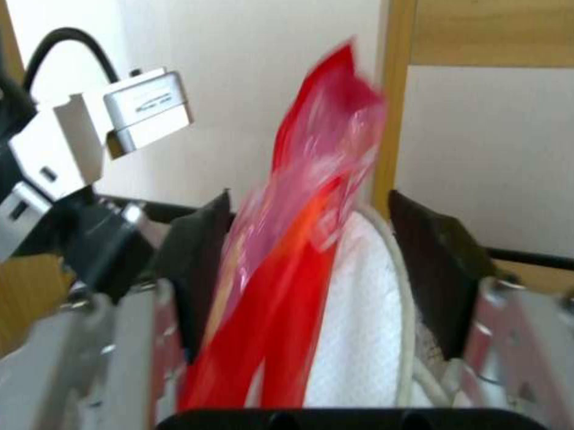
<question>Depth check: is pixel (181, 205) in front of pixel (429, 162) from the camera's point of view? Write 1 for yes and 0 for no.</question>
<answer>0</answer>
<question>what depth is pixel (562, 228) at
Give it in metres. Tell me briefly.</question>
<answer>I'd say 0.660 meters.</answer>
<question>Looking at this photo, what's the depth of pixel (31, 201)? Give it in metres. Tell me briefly.</question>
<answer>Depth: 0.126 meters.</answer>
<question>Can you tell me whether pixel (478, 37) or pixel (17, 307) is closer to the camera? Tell me briefly.</question>
<answer>Pixel (478, 37) is closer to the camera.</answer>
<question>What distance separates pixel (436, 143) from the camera? Give it in metres. Tell me briefly.</question>
<answer>0.658 meters or so.</answer>
